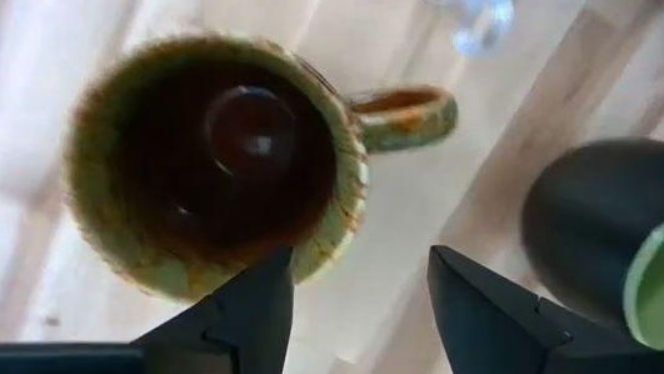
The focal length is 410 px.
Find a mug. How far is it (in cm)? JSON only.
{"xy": [221, 145], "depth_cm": 24.7}
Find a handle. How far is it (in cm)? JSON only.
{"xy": [405, 114], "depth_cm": 15.4}
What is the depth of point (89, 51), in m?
0.241
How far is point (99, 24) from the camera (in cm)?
23.7
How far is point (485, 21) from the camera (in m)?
0.242
